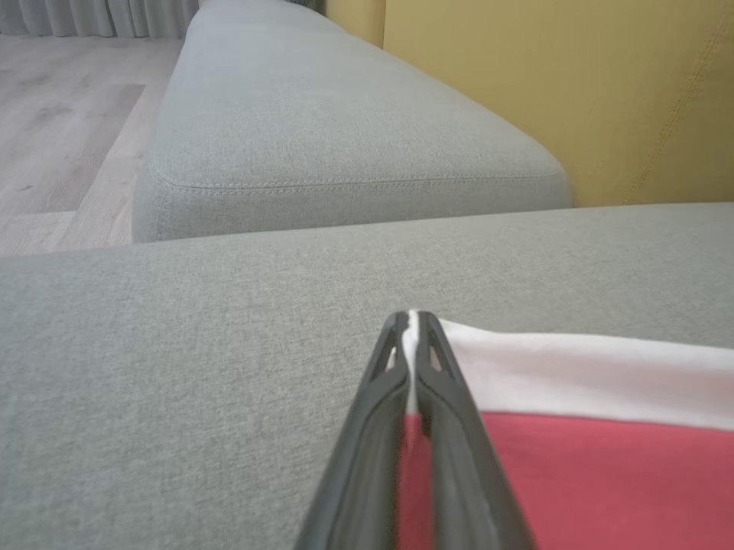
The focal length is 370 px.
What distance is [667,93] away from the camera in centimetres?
41.8

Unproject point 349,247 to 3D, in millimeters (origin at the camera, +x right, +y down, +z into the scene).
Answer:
(-10, -17, 237)

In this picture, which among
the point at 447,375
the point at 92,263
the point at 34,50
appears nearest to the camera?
the point at 447,375

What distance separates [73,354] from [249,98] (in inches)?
17.37

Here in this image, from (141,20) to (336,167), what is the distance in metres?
3.337

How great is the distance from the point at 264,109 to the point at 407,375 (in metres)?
0.477

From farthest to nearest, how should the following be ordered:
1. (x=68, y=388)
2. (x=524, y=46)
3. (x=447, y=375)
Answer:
(x=524, y=46)
(x=68, y=388)
(x=447, y=375)

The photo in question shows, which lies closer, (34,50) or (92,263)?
(92,263)

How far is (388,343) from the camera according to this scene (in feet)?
0.306

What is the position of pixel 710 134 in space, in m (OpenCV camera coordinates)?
(0.439, -0.183, 0.427)

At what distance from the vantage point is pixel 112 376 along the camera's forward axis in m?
0.147

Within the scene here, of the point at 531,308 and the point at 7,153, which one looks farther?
the point at 7,153

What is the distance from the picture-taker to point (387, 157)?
1.413ft

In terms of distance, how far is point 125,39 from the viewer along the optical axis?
2.770 m

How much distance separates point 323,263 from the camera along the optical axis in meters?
0.217

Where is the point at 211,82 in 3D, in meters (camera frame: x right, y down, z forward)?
(-0.226, -0.282, 0.580)

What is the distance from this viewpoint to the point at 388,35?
1221 millimetres

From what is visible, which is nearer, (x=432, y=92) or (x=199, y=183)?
(x=199, y=183)

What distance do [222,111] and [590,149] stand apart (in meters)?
0.505

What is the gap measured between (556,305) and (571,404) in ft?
0.254

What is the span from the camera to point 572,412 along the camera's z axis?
120mm

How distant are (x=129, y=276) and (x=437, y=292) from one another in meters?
0.159

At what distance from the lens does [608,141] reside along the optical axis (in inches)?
19.47
